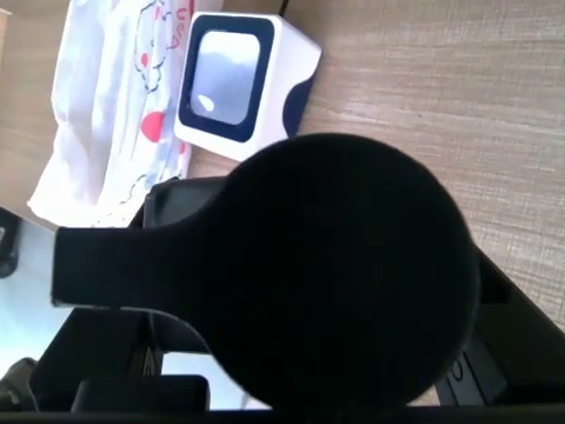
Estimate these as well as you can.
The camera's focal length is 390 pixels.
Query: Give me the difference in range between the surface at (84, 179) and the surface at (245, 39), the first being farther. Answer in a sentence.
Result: The surface at (84, 179) is more remote from the camera than the surface at (245, 39) by 127 mm.
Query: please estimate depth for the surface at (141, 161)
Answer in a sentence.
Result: Looking through the camera, the surface at (141, 161) is about 331 mm away.
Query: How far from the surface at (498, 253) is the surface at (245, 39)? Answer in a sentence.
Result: From the surface at (245, 39) to the surface at (498, 253) it is 225 mm.
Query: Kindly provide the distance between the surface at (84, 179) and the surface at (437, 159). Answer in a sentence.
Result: Measured in 3D, the distance from the surface at (84, 179) to the surface at (437, 159) is 362 mm.
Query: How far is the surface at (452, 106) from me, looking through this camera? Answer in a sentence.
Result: The surface at (452, 106) is at a depth of 249 mm.
